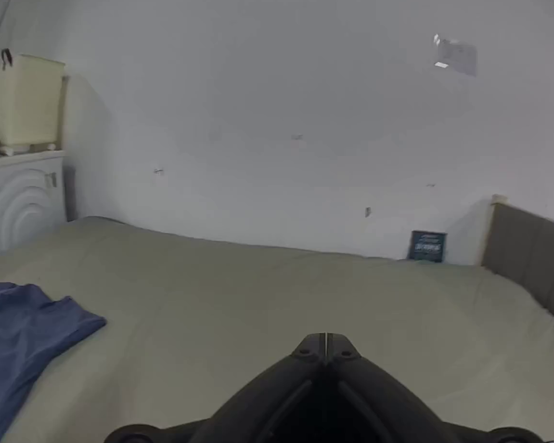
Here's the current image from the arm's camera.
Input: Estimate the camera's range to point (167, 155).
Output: about 1208 mm
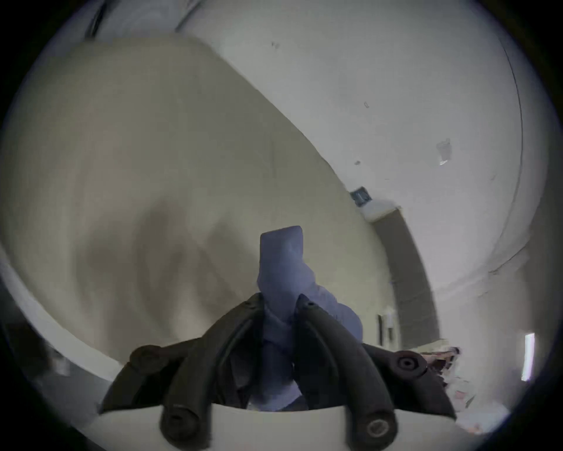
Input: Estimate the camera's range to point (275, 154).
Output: about 478 mm
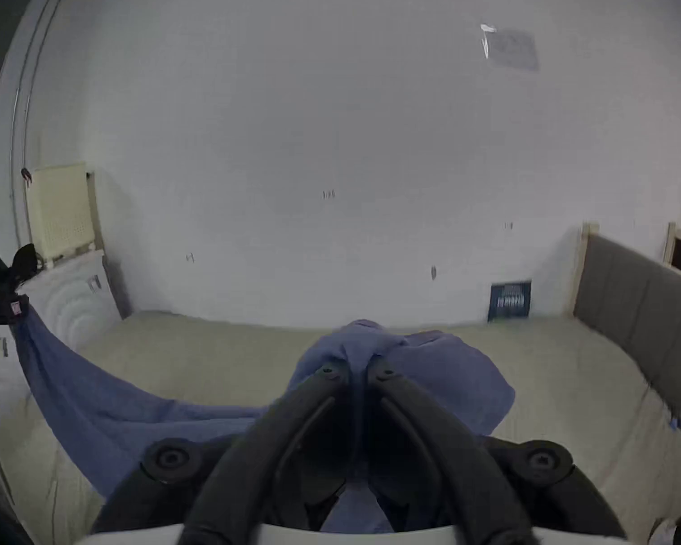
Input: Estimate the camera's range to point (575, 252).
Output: about 696 mm
